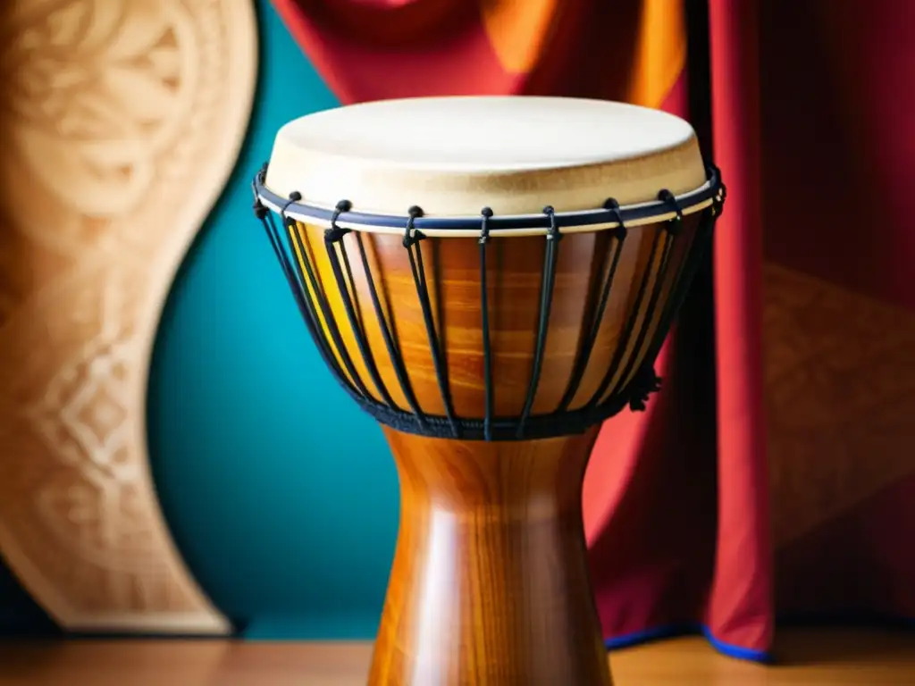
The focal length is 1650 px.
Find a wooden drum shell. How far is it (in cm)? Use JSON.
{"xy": [502, 309], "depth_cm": 118.4}
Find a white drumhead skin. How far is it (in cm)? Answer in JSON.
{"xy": [485, 154], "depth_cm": 114.9}
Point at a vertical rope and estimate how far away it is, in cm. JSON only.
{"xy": [485, 322], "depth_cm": 118.0}
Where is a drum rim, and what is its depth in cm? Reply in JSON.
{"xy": [497, 222], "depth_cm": 112.4}
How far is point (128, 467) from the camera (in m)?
1.66
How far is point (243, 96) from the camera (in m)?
1.56
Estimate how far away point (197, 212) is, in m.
1.58
